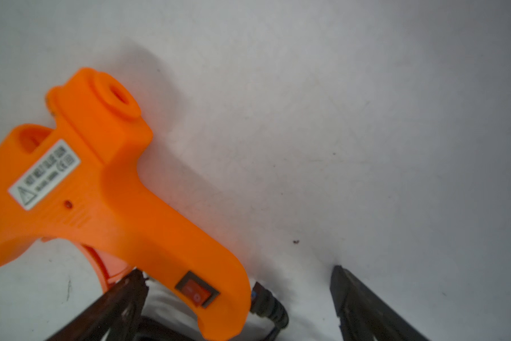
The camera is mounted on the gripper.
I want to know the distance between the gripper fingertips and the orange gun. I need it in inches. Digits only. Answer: 3.3
